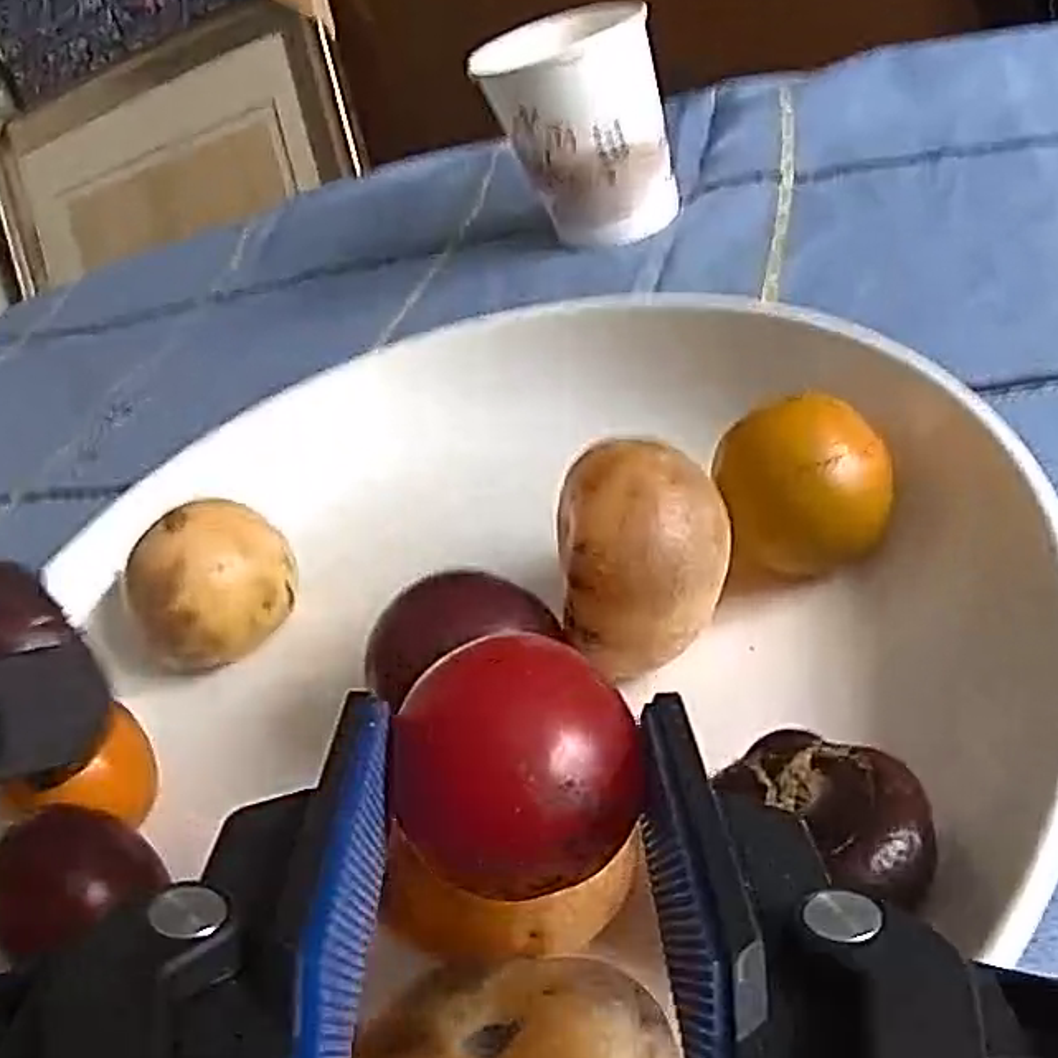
In a coordinate system for this image where y increases upward, would the paper cup get a lower y value than the dark fruit at pixel (862, 812)?
No.
Seen from behind a backlit sign showing this photo, does the paper cup appear to the left or right of the dark fruit at pixel (862, 812)?
Right.
Suppose a radar at the camera lens pinged once. Would the echo off the paper cup arrive after the echo off the dark fruit at pixel (862, 812)?
Yes.
Would a gripper moving from the dark fruit at pixel (862, 812) to the paper cup need to go rightward in the frame?
No.
Leaving out the nearer of the dark fruit at pixel (862, 812) and the paper cup to the camera, is the dark fruit at pixel (862, 812) the one left?
No.
Pulling the white plate at pixel (954, 656) toward the side edge of the photo it's closest to: right or left?
Right.
